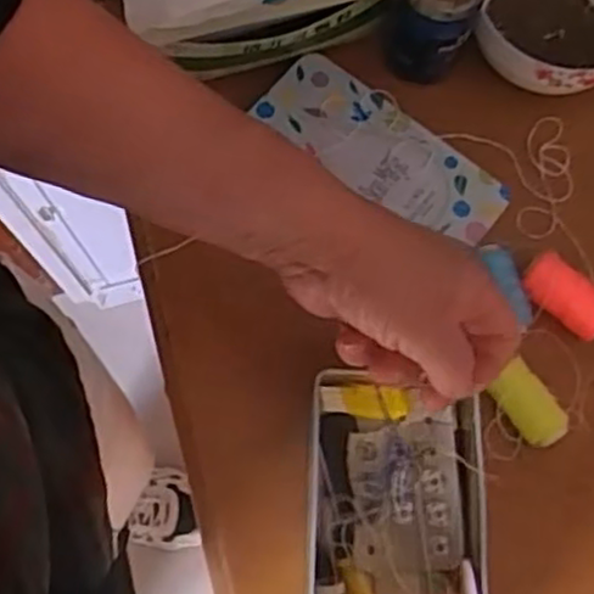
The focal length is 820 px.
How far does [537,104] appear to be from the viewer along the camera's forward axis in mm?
529

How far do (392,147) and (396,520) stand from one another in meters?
0.219

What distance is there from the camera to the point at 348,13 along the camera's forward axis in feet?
1.597

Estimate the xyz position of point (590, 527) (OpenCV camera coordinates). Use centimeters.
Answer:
(16.0, 12.5, 46.5)

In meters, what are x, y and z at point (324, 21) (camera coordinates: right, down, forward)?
(0.017, -0.167, 0.482)

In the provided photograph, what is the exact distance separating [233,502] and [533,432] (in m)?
0.172

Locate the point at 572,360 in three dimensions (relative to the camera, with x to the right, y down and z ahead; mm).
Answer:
(163, 37, 494)

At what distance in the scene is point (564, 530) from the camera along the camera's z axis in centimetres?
46.4

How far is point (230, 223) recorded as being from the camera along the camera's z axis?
33.1cm

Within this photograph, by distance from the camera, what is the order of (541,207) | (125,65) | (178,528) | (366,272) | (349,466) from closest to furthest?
1. (125,65)
2. (366,272)
3. (349,466)
4. (541,207)
5. (178,528)

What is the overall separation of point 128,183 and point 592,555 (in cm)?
32.4

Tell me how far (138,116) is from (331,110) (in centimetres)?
23.6

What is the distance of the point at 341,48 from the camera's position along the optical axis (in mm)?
534

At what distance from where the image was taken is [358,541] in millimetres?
445

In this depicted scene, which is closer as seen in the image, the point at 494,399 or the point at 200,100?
the point at 200,100

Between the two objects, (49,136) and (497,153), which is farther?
(497,153)

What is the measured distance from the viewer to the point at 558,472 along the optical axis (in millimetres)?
472

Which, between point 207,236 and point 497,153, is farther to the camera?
point 497,153

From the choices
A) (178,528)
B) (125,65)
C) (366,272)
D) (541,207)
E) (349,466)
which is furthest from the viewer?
(178,528)

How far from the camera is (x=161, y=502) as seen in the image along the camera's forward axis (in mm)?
1065

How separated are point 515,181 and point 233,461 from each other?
0.247 metres

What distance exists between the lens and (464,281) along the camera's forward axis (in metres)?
0.344

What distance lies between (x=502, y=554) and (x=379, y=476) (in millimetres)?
78
